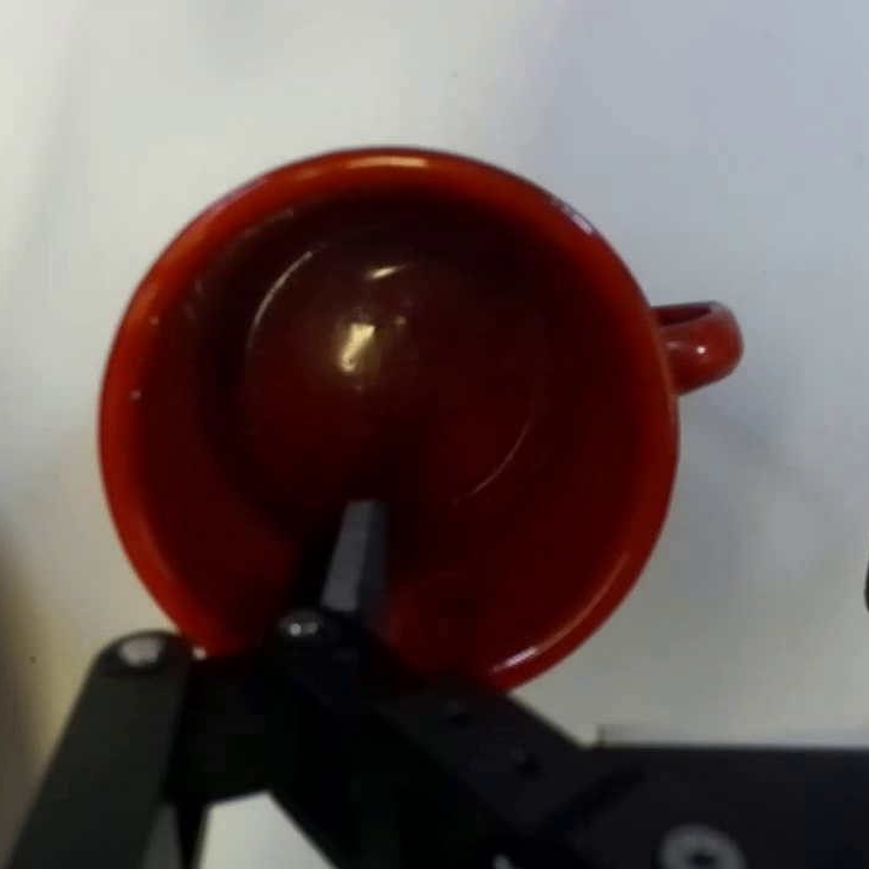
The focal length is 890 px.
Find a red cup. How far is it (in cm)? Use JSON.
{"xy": [395, 345], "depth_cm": 20.4}
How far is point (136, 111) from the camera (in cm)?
20.3
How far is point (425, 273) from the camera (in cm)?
19.9
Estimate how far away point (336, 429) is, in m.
0.21
